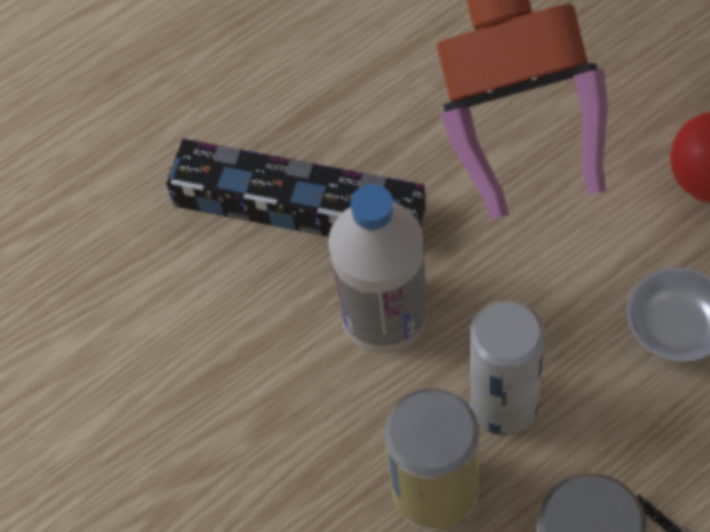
So how far is the point at x=635, y=511 from the bowl at x=679, y=314? I need it in millimeters. Digits only.
238
Give me the range from the camera to the bottle at x=380, y=272. I need it in millimeters. Digits only.
1074
Find the depth of the point at x=371, y=154. I need it in millimeters. Digits only.
1278
Which is further into the scene, the can at x=432, y=459 or the bowl at x=679, y=314?
bowl
